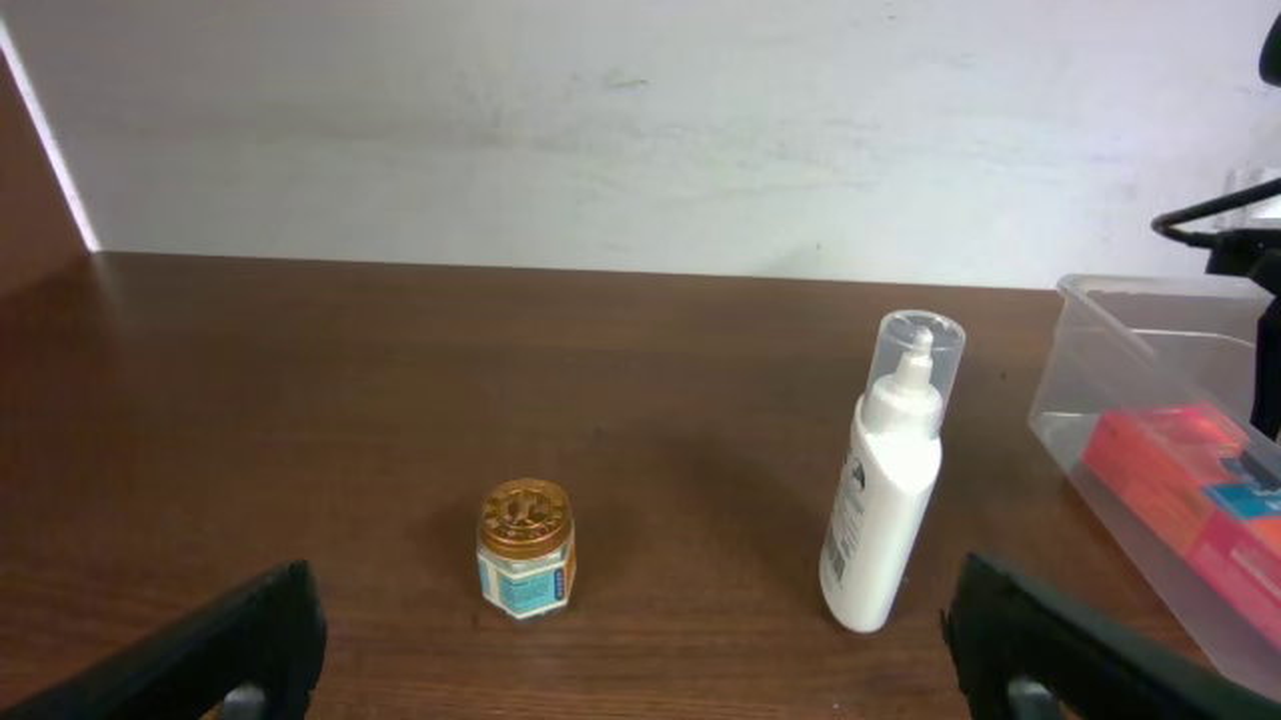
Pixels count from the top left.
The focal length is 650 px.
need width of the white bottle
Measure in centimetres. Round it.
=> Approx. 3 cm
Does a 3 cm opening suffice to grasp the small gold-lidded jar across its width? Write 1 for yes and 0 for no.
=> 0
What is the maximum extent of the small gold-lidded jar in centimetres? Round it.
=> Approx. 6 cm
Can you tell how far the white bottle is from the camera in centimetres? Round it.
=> Approx. 24 cm
